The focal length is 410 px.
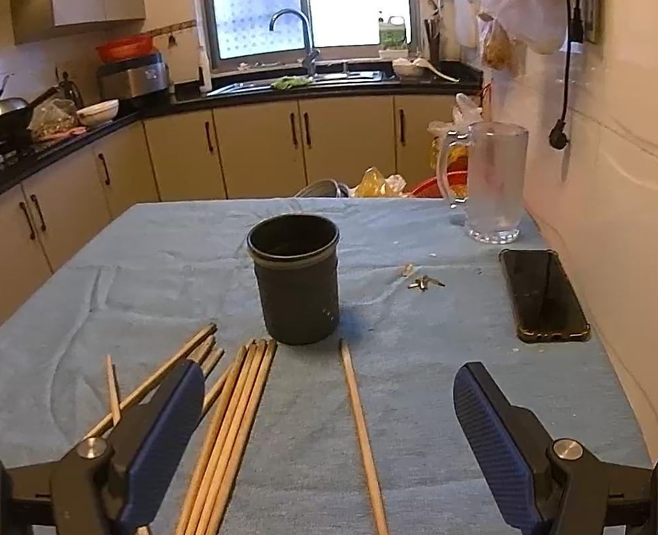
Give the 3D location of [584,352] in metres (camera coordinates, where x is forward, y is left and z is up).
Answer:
(0.334, -0.244, -0.083)

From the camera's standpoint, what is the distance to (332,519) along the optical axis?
9.16 inches

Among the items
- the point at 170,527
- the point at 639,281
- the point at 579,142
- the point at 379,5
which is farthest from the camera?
the point at 379,5

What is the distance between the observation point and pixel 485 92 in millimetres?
1249

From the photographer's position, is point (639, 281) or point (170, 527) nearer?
point (170, 527)

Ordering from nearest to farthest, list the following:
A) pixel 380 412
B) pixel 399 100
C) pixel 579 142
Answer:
1. pixel 380 412
2. pixel 579 142
3. pixel 399 100

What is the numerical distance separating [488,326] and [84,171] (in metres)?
1.44

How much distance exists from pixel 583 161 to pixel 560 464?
2.226ft

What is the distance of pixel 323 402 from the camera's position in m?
0.32

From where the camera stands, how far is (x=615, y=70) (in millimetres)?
429

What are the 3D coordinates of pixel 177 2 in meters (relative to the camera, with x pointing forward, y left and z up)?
(1.773, 0.814, 1.420)

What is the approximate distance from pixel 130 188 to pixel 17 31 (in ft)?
3.22

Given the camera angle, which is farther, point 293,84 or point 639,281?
point 293,84

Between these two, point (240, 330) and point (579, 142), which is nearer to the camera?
point (240, 330)

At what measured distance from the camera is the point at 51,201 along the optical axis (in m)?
1.13

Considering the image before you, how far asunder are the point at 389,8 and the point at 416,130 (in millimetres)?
854

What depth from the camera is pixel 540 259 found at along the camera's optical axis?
45.9cm

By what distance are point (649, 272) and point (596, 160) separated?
0.742 ft

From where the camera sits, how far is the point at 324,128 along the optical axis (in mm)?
1529

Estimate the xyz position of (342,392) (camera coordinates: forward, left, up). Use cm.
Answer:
(33.0, -1.1, -10.3)

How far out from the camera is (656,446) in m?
0.33

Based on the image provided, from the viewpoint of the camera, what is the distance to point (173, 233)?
23.72 inches

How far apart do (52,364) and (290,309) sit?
0.882 ft
